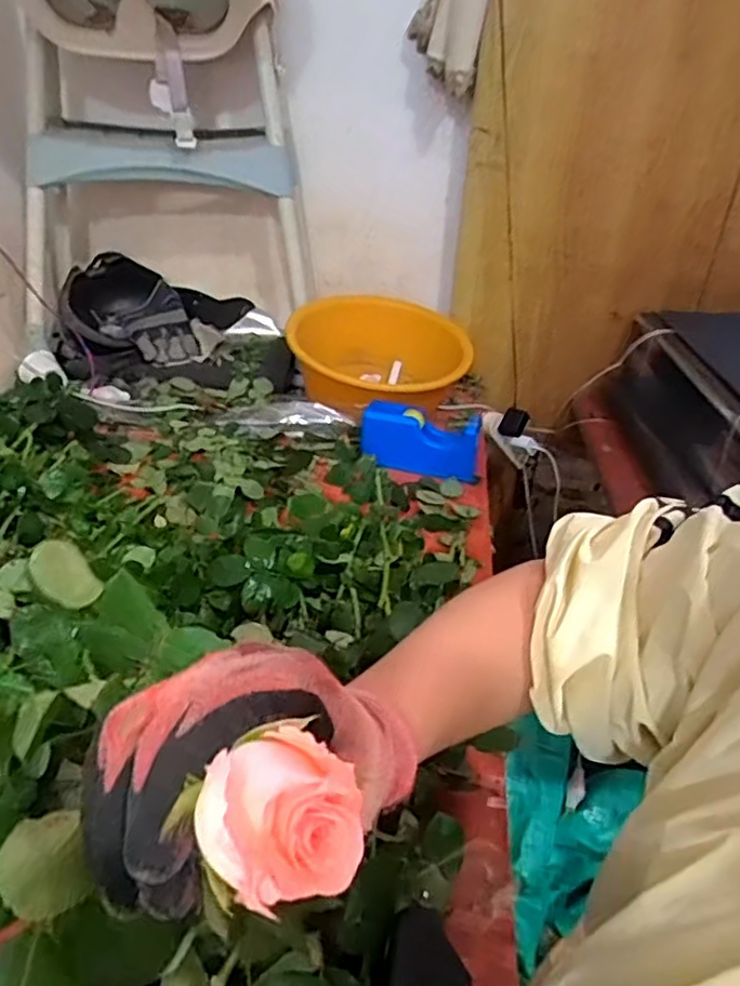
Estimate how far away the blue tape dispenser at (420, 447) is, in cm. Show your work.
Endpoints: (360, 432), (479, 450)
Real size: about 20.6 cm
Size in pixels = sqrt((479 - 360)^2 + (450 - 432)^2) = 120 px
Focal length: about 680 px
Distance = focal length * real size / size in pixels = 680 * 20.6 / 120 = 116.7 cm
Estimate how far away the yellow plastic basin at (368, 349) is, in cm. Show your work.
Endpoints: (290, 349), (474, 349)
Real size: about 35.1 cm
Size in pixels = 474 - 290 = 184 px
Distance = focal length * real size / size in pixels = 680 * 35.1 / 184 = 129.7 cm
